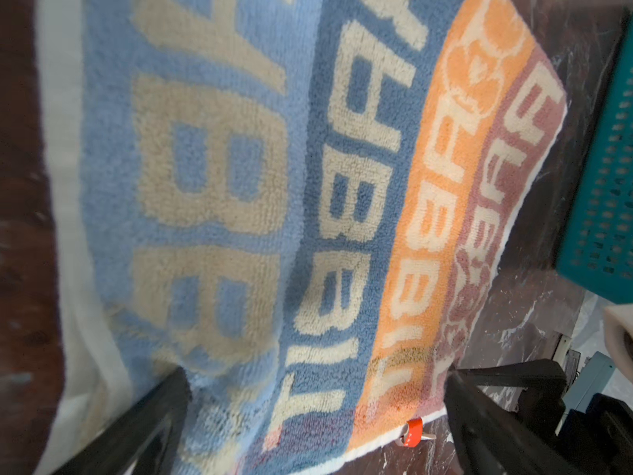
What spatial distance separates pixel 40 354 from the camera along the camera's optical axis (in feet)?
0.24

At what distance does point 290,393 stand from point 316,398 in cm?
1.8

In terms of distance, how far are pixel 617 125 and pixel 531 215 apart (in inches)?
5.70

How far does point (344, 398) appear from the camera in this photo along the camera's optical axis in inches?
5.72

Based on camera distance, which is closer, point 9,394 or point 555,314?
point 9,394

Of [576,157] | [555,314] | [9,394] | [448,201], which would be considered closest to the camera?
[9,394]

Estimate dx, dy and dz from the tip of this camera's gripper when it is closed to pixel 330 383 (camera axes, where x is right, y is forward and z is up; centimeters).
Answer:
(0.9, 4.1, -1.9)

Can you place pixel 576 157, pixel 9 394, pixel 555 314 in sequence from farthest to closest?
pixel 555 314 → pixel 576 157 → pixel 9 394

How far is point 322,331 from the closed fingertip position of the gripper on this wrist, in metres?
0.03

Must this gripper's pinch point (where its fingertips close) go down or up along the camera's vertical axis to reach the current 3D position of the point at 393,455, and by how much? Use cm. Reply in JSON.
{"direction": "down", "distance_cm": 10.3}

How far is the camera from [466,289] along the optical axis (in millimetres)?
199

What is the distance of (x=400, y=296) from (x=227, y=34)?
139mm

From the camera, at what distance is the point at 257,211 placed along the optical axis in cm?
9.3

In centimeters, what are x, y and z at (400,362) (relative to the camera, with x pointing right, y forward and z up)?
(5.4, 17.1, -7.5)

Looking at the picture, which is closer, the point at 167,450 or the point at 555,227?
the point at 167,450

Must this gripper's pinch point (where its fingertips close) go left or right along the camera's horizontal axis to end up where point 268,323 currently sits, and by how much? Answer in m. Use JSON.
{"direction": "left", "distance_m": 0.017}

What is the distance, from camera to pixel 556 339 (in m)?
0.43

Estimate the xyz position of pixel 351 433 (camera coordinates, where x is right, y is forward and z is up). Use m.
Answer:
(0.020, 0.156, -0.106)

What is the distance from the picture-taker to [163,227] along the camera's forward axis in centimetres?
7.8

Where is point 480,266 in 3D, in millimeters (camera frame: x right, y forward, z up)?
(124, 203, -21)

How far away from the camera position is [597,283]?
284 millimetres

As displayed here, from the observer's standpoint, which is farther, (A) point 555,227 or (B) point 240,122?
(A) point 555,227

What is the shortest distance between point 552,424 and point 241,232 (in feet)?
0.86

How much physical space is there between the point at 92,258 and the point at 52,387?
0.04 metres

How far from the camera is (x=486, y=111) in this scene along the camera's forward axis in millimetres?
156

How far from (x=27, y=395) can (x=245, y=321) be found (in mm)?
61

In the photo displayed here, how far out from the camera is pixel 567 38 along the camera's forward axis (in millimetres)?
214
